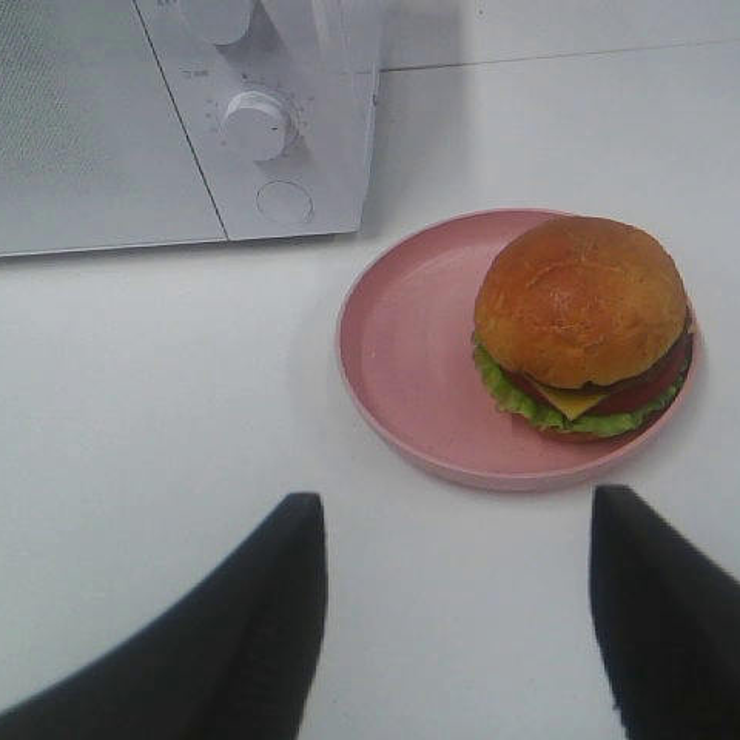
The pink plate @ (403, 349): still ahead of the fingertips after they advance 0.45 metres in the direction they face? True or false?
false
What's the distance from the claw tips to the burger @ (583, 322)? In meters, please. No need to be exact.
0.25 metres
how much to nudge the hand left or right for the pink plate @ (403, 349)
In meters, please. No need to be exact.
0.02 metres left
